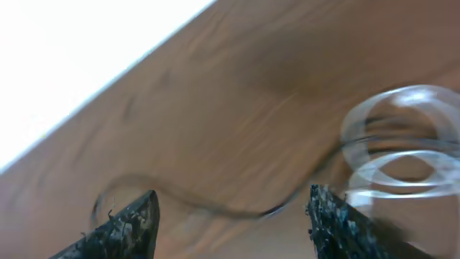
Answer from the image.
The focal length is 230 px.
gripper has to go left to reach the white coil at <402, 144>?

No

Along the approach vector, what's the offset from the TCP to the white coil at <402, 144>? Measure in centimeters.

15.3 centimeters

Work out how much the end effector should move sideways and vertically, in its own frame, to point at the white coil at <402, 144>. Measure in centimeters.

Right 19.1 centimeters; down 5.0 centimeters

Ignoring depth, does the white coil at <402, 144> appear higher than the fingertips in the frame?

Yes

